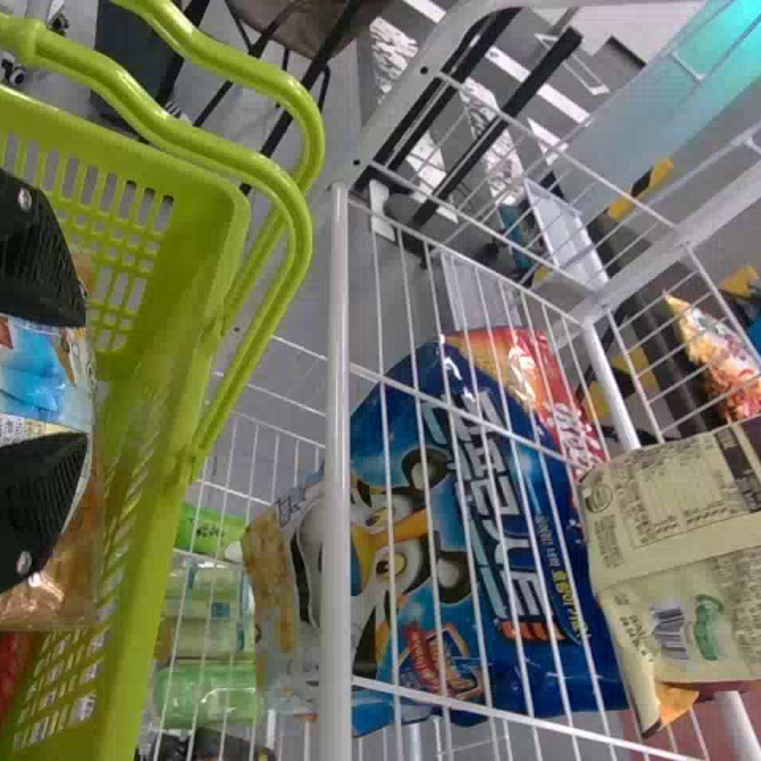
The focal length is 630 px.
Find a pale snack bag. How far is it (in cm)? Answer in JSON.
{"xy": [693, 522], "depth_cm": 30.1}
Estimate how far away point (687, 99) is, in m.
2.063
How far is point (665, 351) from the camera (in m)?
1.129
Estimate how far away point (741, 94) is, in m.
1.931
